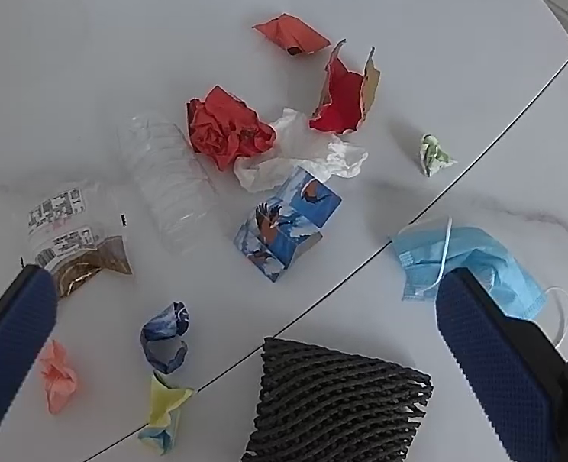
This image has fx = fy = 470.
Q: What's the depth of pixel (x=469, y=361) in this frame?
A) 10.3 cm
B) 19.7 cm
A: A) 10.3 cm
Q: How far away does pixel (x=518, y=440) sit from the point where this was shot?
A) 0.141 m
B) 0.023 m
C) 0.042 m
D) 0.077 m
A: D) 0.077 m
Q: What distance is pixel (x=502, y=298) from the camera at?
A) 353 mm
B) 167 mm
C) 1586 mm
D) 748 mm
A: A) 353 mm
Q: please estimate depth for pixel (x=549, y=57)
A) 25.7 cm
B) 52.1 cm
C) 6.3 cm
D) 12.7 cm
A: B) 52.1 cm
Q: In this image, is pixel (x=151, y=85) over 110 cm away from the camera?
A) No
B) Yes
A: A) No
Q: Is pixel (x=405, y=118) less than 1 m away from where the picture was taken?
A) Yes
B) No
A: A) Yes
